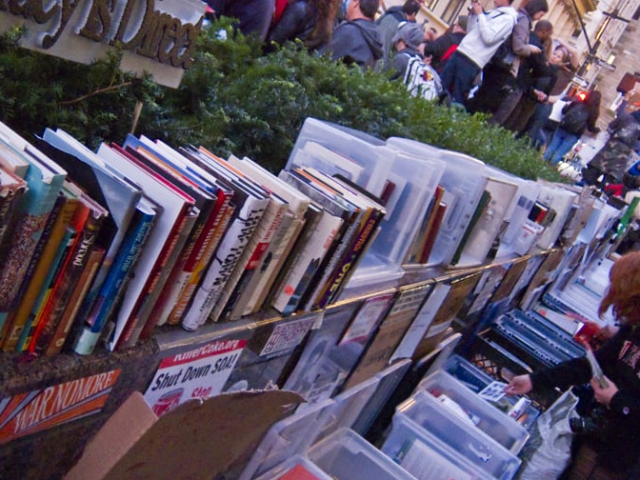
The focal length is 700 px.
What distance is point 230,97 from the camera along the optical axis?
3.01 metres

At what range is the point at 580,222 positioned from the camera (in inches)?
303

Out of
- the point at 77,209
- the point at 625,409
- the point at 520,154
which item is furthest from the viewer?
the point at 520,154

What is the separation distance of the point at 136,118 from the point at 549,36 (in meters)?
7.20

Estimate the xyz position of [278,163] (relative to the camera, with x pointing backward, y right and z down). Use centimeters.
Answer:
(-331, -20, -37)

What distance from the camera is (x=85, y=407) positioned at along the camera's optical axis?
1.79 m

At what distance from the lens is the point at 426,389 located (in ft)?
15.1

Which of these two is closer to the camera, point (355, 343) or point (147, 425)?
point (147, 425)

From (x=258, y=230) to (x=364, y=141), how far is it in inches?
51.4

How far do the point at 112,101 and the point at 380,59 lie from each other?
3.59m

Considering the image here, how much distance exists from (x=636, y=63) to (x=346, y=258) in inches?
3133

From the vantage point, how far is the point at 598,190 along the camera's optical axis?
1339cm

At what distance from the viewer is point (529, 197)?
17.6ft

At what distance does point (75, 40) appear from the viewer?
2.00m

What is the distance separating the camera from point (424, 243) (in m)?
3.70

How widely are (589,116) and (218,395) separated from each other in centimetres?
1049

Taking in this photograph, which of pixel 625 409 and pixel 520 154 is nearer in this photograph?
pixel 625 409

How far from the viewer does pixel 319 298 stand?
2555 mm

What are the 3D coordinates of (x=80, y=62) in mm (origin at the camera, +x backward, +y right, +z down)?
(-2077, -739, -548)

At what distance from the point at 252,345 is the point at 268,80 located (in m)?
1.31

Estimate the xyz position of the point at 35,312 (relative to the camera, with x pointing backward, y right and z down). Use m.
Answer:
(-1.51, -0.63, 0.16)

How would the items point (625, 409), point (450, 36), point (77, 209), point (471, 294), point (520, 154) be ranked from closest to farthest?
1. point (77, 209)
2. point (625, 409)
3. point (471, 294)
4. point (520, 154)
5. point (450, 36)

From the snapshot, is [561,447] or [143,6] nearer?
[143,6]
